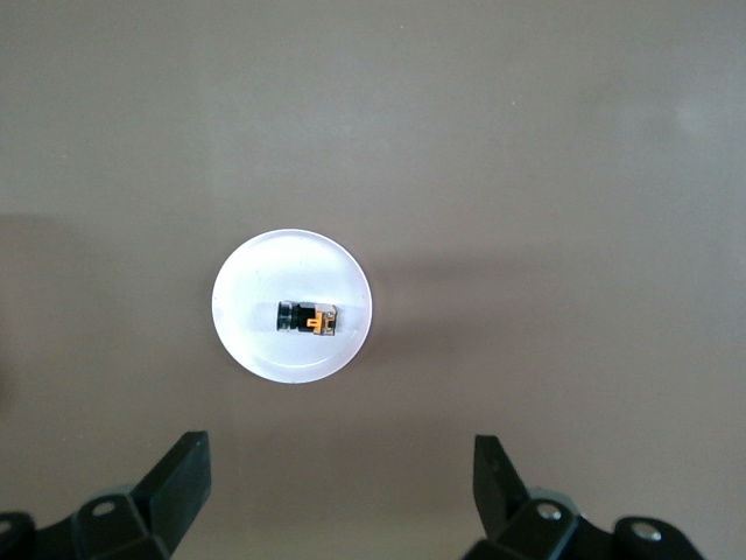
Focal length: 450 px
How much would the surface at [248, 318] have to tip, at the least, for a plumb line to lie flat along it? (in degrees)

Approximately 87°.

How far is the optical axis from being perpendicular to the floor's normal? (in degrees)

Approximately 79°.

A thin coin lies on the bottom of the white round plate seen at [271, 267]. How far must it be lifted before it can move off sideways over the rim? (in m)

Approximately 0.015 m.

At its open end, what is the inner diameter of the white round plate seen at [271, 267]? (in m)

Approximately 0.174 m.

